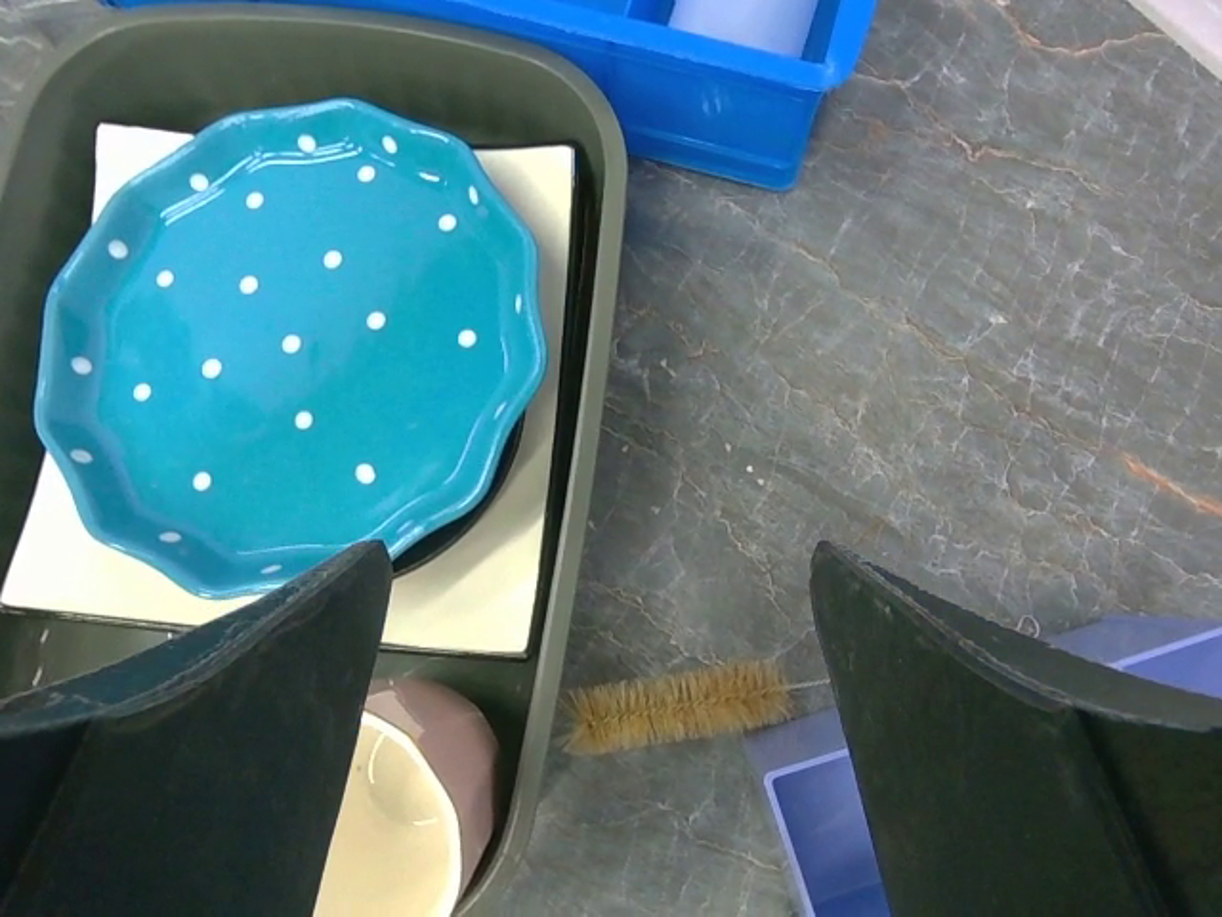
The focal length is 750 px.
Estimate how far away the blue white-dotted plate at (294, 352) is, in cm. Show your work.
Real size ~ 19.1 cm
Edges: (68, 483), (513, 213)
Size in pixels = sqrt((513 - 68)**2 + (483 - 213)**2) = 521 px
Depth = focal length * real size / size in pixels = 750 * 19.1 / 521 = 27.5 cm
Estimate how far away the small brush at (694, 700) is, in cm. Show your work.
Real size ~ 2.6 cm
Edges: (690, 671), (700, 737)
Size in pixels = sqrt((700 - 690)**2 + (737 - 671)**2) = 67 px
Depth = focal length * real size / size in pixels = 750 * 2.6 / 67 = 29.1 cm
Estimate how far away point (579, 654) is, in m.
0.32
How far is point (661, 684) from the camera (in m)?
0.30
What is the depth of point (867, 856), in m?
0.30
